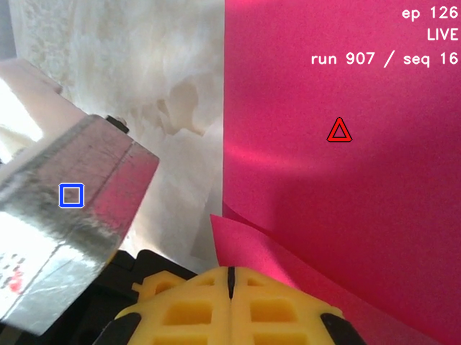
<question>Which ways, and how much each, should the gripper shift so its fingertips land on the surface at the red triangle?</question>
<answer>3.3 centimeters to the right, then 4.7 centimeters up, then 1.6 centimeters forward</answer>
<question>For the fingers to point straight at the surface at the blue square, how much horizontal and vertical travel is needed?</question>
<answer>3.2 centimeters to the left, then 4.5 centimeters up</answer>
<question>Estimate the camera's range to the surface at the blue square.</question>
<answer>around 5.5 centimeters</answer>
